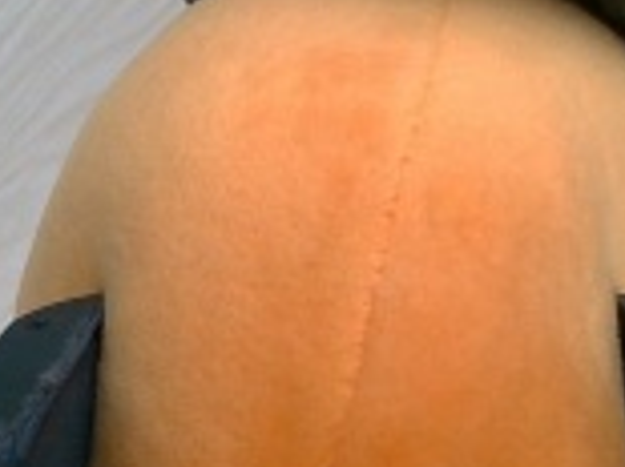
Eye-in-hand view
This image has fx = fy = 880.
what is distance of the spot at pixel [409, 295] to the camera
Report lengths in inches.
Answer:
around 3.1 in
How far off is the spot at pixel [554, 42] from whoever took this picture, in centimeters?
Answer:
around 9.8 cm
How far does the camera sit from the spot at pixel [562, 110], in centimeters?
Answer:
around 9.2 cm
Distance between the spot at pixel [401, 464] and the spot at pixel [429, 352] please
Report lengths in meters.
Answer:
around 0.010 m
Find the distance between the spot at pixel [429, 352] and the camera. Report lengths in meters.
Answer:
around 0.079 m
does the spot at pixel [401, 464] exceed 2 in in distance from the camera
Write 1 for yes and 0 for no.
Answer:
1
